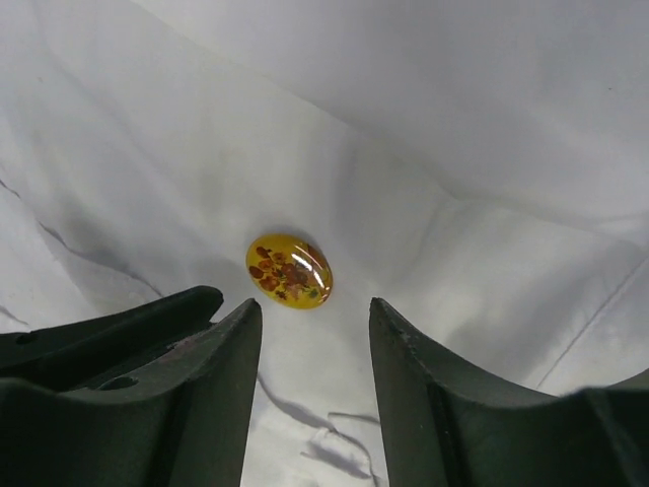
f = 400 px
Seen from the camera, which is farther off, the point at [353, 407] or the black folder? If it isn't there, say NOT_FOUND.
NOT_FOUND

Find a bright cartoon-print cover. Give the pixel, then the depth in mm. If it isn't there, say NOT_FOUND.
NOT_FOUND

Would the point at [148, 337] be farther from the viewpoint than the point at [255, 310]?
Yep

At which pixel can you see the brooch, and how far away, in mm? If it isn't there, say NOT_FOUND.
[289, 270], 183 millimetres

